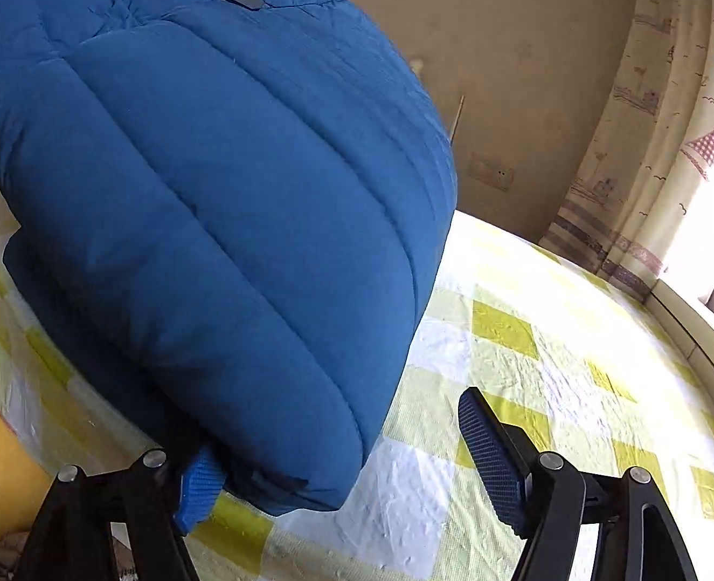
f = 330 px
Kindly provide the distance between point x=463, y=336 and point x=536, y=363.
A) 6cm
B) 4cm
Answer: A
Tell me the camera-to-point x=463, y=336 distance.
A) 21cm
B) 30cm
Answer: A
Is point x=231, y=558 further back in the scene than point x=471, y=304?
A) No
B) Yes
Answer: A
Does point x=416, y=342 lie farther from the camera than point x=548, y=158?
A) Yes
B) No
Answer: B
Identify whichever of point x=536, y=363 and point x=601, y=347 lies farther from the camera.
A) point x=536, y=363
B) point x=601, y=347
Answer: B
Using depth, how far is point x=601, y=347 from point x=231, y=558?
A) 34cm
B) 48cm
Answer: A
